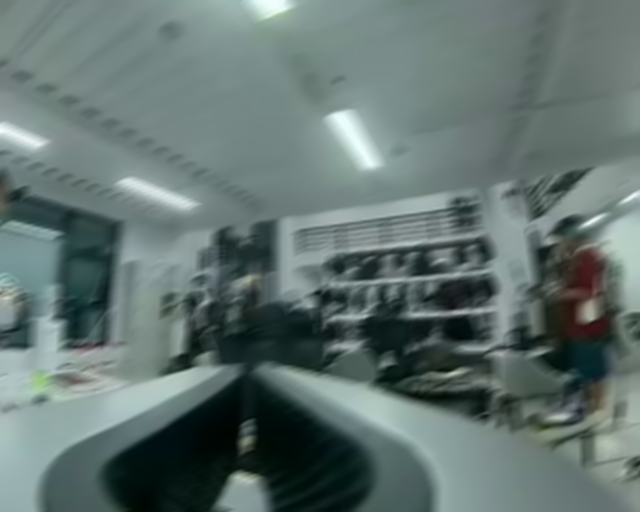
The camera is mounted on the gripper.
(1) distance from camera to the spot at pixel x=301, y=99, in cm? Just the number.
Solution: 222
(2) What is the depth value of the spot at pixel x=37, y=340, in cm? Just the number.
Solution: 297
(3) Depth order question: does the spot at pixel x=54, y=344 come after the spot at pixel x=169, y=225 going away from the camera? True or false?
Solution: false
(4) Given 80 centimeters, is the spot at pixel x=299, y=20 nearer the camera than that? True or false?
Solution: false
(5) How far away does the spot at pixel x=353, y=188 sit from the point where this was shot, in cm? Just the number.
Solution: 462
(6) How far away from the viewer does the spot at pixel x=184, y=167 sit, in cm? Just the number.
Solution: 358
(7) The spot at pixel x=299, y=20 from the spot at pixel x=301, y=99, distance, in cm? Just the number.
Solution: 59
